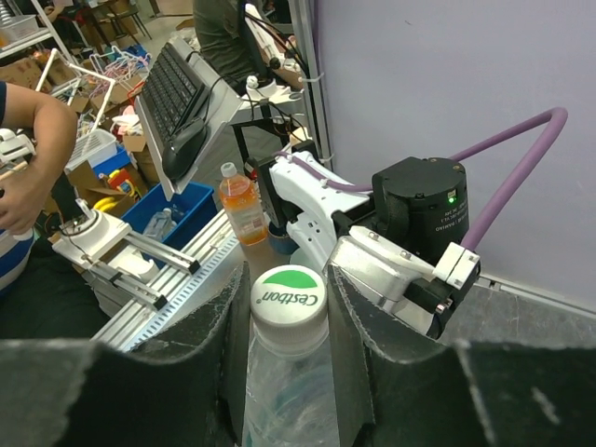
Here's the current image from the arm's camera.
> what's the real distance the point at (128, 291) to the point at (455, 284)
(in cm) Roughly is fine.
80 cm.
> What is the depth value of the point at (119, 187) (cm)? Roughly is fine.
228 cm.
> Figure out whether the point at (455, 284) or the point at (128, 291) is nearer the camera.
The point at (455, 284).
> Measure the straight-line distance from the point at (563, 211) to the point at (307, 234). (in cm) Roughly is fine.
42 cm.
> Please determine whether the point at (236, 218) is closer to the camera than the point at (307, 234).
No.
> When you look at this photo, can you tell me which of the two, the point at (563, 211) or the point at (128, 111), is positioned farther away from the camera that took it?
The point at (128, 111).
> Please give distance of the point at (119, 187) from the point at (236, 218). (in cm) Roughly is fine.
177 cm.
